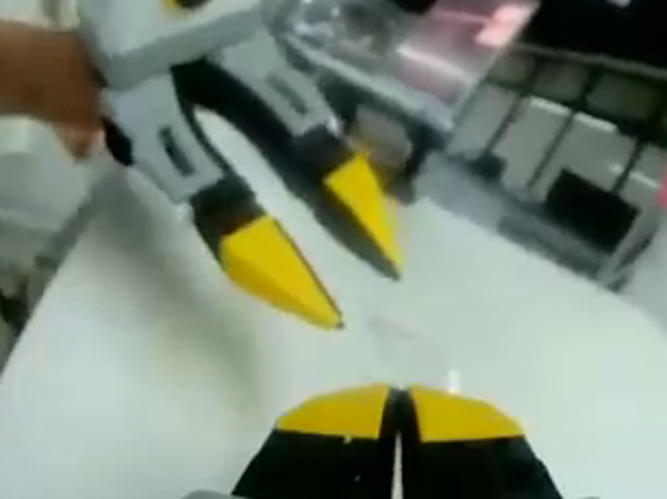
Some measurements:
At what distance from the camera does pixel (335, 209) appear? 0.168 m
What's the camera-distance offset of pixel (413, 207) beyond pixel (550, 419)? 0.415 m
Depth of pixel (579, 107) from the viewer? 4.089 m
